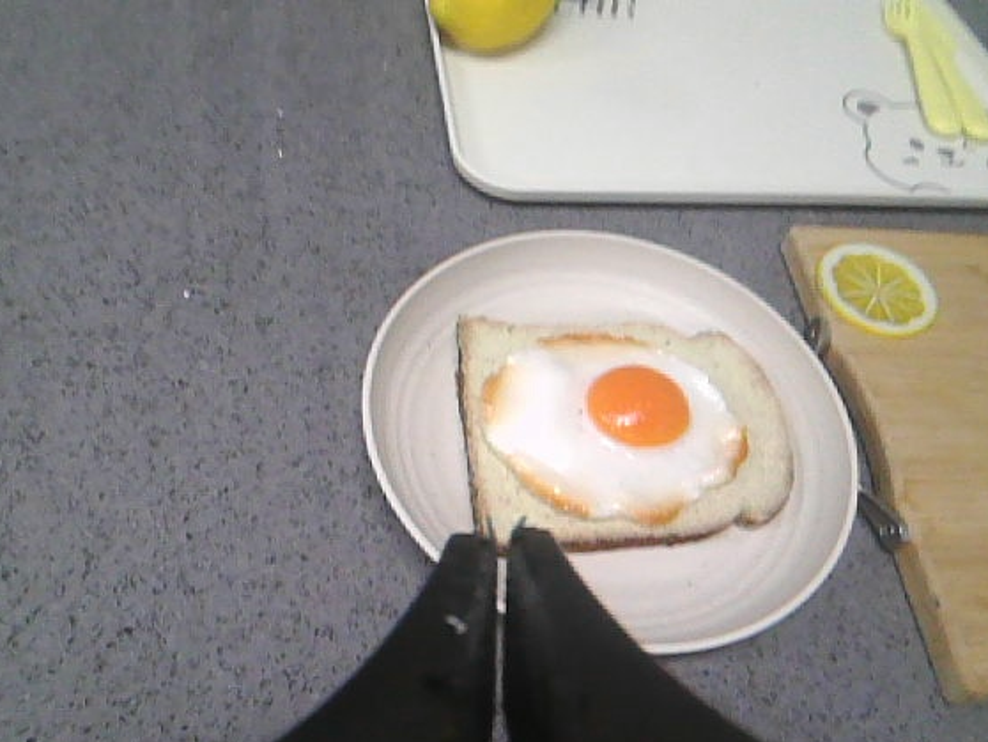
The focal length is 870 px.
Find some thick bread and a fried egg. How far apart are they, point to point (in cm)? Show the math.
Thick bread: at (748, 500), depth ≈ 33.9 cm
Fried egg: at (606, 424), depth ≈ 33.9 cm
Offset across the image ≈ 6.3 cm
Depth offset = 33.9 - 33.9 = 0.0 cm
Total distance = √(offset across the image² + depth offset²) = √(6.3² + 0.0²) = 6.3 cm
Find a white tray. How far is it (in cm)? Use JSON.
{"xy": [732, 101], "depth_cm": 52.4}
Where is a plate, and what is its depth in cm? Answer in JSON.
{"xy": [703, 594], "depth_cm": 32.6}
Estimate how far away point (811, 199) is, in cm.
47.1
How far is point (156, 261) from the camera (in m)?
0.384
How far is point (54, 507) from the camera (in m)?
0.313
